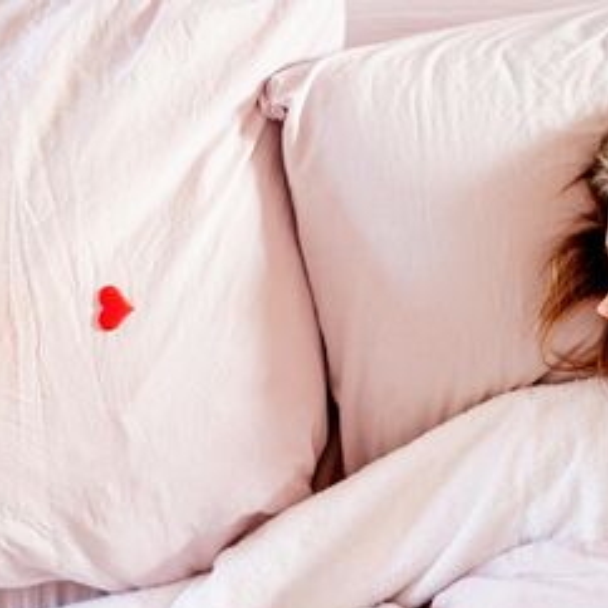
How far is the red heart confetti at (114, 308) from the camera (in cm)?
95.4
